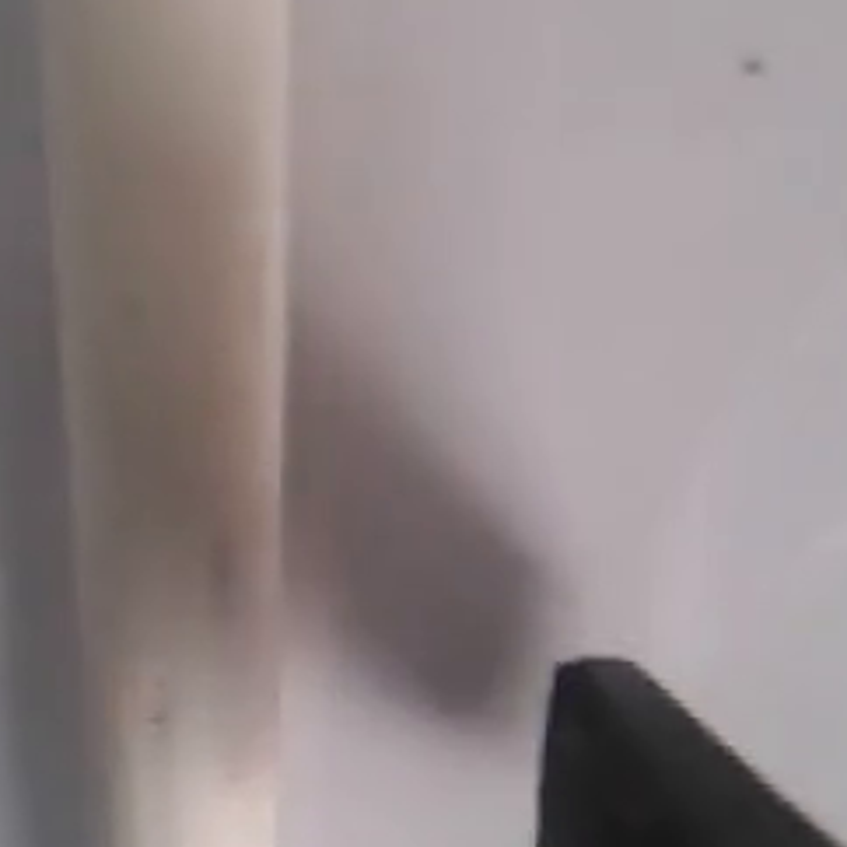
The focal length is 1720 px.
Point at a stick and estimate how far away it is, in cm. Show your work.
Position in the image: (173, 243)
Endpoints: (64, 381), (285, 381)
Size in the image = 285 - 64 = 221 px
True size ≈ 1.5 cm
Depth = focal length * true size / size in the image = 1720 * 1.5 / 221 = 11.7 cm
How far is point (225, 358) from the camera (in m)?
0.11
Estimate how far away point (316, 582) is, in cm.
12.6
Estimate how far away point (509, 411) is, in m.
0.12
